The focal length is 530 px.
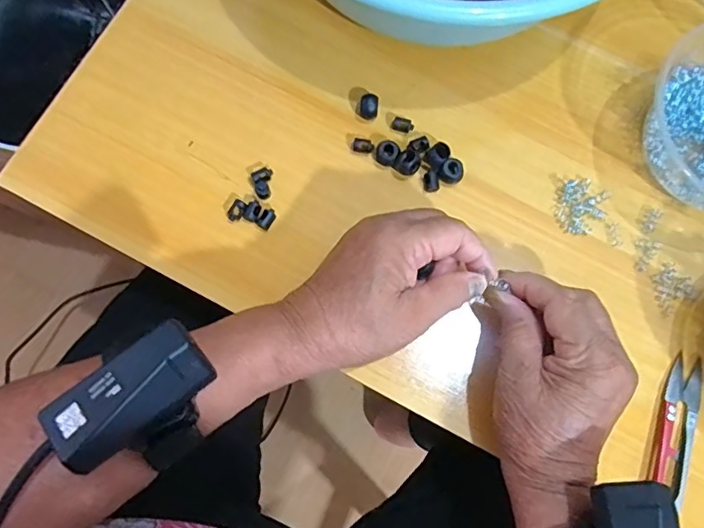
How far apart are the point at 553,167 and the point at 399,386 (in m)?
0.19

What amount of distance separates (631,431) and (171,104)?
1.267ft

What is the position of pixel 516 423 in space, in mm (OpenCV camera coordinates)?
(91, 89, 293)

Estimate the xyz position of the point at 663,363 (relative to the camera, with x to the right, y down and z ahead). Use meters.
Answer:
(0.206, 0.066, 0.351)

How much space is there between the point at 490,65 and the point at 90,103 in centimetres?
29.1

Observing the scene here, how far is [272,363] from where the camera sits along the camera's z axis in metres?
0.28

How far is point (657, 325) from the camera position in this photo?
1.171 ft

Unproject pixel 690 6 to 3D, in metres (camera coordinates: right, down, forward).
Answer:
(0.258, -0.196, 0.406)

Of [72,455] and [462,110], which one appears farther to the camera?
[462,110]

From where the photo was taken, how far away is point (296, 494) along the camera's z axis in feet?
2.60

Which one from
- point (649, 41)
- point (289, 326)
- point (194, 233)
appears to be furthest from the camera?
point (649, 41)

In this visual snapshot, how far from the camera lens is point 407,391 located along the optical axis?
0.35 metres

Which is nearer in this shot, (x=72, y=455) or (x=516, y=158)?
(x=72, y=455)

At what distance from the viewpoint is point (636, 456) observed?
34.1 centimetres

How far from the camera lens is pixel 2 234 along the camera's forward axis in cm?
85.4

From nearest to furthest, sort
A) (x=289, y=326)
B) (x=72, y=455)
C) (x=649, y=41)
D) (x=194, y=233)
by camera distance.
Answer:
(x=72, y=455) < (x=289, y=326) < (x=194, y=233) < (x=649, y=41)

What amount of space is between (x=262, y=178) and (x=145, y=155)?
0.09 metres

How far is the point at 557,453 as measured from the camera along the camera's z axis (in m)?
0.28

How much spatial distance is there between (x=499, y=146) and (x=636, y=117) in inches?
4.15

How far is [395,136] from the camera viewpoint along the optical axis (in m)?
0.38

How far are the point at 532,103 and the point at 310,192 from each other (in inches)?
6.94

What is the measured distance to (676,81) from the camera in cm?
36.2
